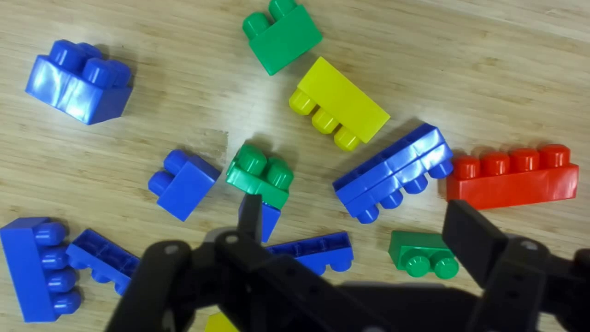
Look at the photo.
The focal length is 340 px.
Which lies at a shorter distance from the camera: the red brick @ x=512, y=184 or the spot at pixel x=41, y=92?
Answer: the spot at pixel x=41, y=92
Could you estimate how much farther the spot at pixel x=392, y=227 is from the camera than the green brick @ x=250, y=180?
Answer: 0.095 metres
What's the depth of the spot at pixel x=404, y=269 in this frame?
Answer: 0.386 metres
